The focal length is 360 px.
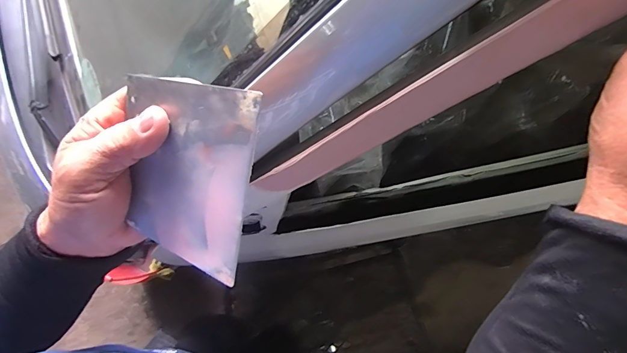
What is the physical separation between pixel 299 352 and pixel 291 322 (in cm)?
18.1

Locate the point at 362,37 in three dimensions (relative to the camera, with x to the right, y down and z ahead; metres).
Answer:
(0.033, -0.095, 0.247)

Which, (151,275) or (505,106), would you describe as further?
(151,275)

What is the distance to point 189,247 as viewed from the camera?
231mm

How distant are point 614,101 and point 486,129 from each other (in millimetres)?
572

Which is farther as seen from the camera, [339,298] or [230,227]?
[339,298]

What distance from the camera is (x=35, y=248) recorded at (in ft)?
0.79

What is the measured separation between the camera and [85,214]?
208mm

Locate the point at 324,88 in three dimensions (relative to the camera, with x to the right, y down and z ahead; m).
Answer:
(0.008, -0.071, 0.292)

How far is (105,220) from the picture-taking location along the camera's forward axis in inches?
8.60

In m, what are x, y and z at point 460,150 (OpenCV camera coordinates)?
(0.302, -0.054, 0.745)

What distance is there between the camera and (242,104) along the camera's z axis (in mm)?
187

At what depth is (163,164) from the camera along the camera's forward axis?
21.9 cm

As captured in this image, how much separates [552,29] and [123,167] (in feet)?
0.83

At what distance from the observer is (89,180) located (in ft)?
0.66

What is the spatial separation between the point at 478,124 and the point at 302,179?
526mm

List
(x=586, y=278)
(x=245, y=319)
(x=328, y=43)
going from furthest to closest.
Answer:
(x=245, y=319) → (x=328, y=43) → (x=586, y=278)

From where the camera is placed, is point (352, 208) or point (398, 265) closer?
point (352, 208)

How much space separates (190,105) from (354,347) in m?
1.37

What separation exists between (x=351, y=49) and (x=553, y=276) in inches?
7.43

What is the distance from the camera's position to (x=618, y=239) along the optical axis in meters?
0.17

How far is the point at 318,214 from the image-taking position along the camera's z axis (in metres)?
0.60

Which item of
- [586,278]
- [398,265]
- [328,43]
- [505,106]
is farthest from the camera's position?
[398,265]
